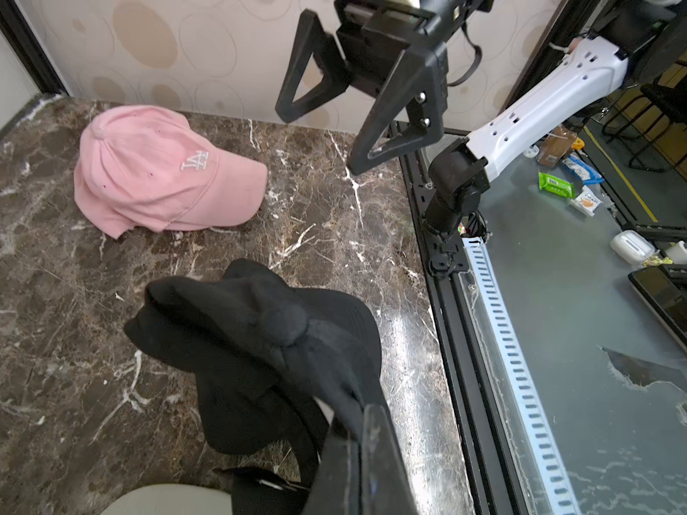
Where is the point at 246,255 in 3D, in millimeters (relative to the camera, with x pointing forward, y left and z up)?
(452, 149, 3)

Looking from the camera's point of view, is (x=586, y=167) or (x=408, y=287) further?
(x=586, y=167)

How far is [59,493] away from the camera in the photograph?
0.286 meters

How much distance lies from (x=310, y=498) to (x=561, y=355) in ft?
1.700

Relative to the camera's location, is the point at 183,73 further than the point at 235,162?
Yes

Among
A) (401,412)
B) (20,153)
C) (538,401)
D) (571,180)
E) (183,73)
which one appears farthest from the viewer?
(571,180)

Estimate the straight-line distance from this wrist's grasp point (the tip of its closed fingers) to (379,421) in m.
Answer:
0.014

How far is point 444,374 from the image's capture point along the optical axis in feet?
1.300

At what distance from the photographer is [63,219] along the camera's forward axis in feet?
1.452

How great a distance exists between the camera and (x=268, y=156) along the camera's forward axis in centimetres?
58.0

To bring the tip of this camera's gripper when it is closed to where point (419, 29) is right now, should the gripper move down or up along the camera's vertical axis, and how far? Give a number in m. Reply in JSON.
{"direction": "up", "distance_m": 0.189}

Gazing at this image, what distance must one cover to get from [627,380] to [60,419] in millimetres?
746

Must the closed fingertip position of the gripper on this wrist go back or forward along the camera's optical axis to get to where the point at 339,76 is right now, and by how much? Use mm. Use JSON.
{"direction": "forward", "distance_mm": 175}

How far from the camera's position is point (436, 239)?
0.512 m

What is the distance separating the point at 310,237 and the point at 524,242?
0.420m

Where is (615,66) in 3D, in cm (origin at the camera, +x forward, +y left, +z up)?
(35.0, -34.6, 22.8)

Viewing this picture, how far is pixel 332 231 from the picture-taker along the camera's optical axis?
504mm

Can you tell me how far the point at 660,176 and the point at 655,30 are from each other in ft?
9.765

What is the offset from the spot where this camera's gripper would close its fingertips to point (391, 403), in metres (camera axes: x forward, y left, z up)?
(0.272, -0.057, -0.125)

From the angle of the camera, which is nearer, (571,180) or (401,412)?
(401,412)

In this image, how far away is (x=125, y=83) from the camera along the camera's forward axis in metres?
0.638

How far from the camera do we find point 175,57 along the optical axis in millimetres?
602

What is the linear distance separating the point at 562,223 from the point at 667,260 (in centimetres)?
20.9

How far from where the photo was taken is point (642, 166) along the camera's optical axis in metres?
2.292

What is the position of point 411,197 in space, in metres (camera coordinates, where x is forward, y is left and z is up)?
(0.577, -0.138, 0.113)

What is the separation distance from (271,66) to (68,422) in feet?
2.083

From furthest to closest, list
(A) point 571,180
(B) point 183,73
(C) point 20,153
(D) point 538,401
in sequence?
(A) point 571,180, (B) point 183,73, (C) point 20,153, (D) point 538,401
